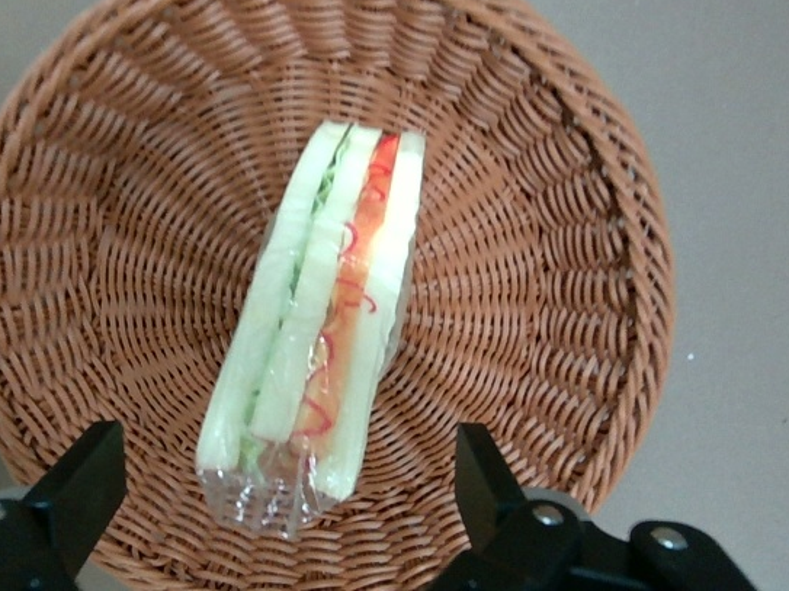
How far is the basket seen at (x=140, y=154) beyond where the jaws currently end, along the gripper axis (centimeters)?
approx. 11.6 cm
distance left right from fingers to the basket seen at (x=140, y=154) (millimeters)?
left 80 mm
